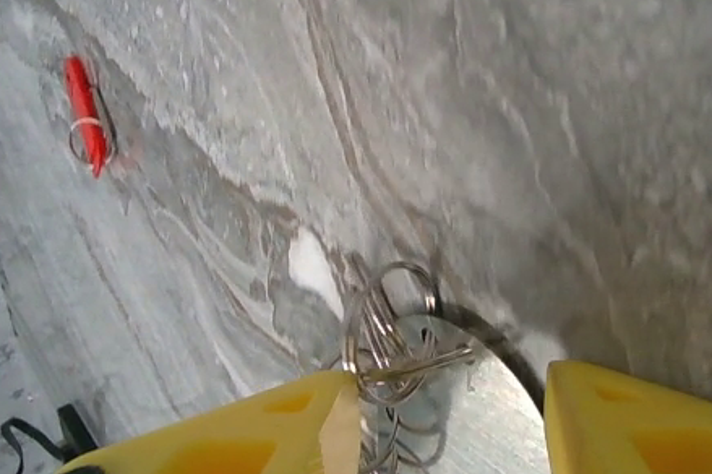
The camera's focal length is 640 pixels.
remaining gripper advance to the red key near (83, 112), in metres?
0.145 metres
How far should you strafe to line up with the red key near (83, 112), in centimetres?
left by 13.2 centimetres
